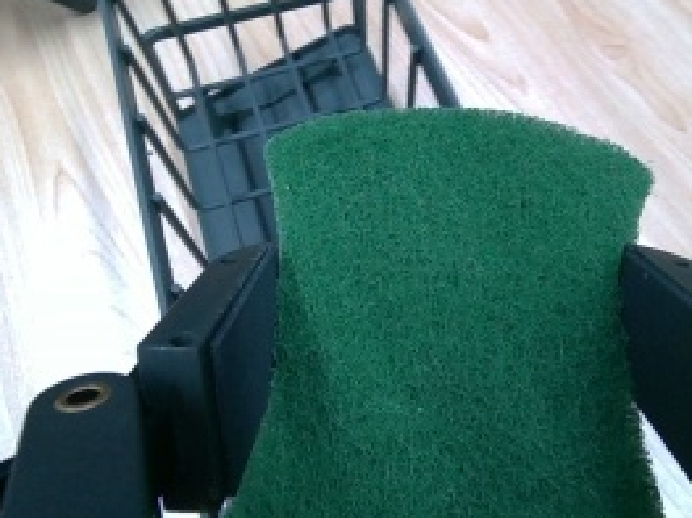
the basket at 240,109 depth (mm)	258
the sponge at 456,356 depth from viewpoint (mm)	87
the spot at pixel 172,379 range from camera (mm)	69
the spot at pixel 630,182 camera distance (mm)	99
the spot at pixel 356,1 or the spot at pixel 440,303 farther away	spot at pixel 356,1
